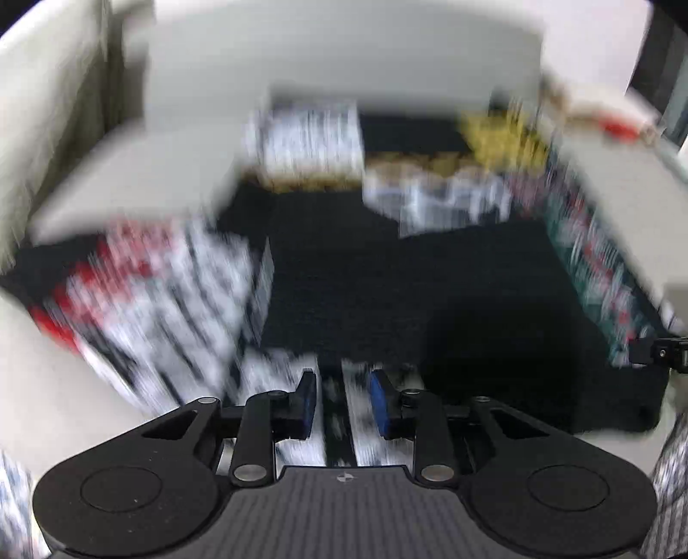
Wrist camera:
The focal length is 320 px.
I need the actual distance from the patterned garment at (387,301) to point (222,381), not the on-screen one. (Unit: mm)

119 millimetres.

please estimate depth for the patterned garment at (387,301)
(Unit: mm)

218 millimetres.

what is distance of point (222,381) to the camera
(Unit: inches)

6.7 inches.

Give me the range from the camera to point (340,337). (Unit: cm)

19.9 centimetres.

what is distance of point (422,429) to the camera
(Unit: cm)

7.8 centimetres.

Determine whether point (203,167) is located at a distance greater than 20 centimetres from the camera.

Yes.

